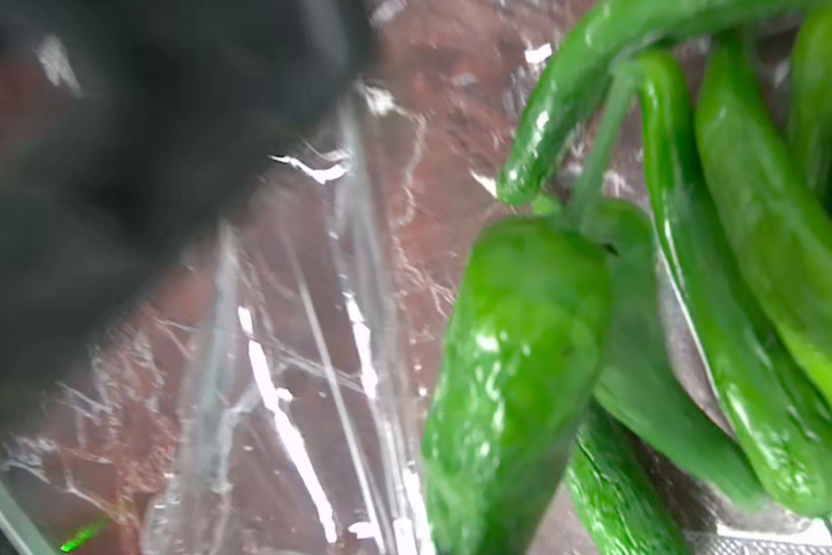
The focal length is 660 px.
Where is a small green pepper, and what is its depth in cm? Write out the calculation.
Location: (502, 404)
Opposite edges: (436, 386), (576, 428)
Size in pixels = sqrt((576 - 436)^2 + (428 - 386)^2) = 146 px
Real size: about 2.3 cm
Depth = focal length * real size / size in pixels = 660 * 2.3 / 146 = 10.4 cm
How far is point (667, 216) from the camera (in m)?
0.14
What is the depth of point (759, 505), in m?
0.17
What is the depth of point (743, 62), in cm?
14.3
